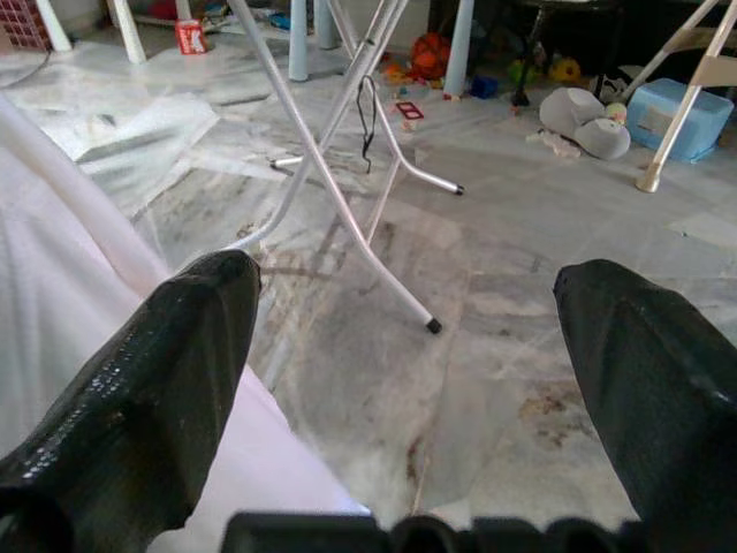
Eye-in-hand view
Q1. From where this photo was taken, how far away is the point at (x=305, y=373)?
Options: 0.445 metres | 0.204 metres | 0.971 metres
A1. 0.971 metres

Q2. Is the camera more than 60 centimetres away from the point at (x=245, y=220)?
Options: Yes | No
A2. Yes

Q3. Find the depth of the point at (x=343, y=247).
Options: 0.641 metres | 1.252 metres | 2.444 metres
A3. 1.252 metres

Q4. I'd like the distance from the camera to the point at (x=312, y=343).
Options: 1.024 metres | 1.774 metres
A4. 1.024 metres

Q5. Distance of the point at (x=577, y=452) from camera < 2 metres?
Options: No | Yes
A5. Yes

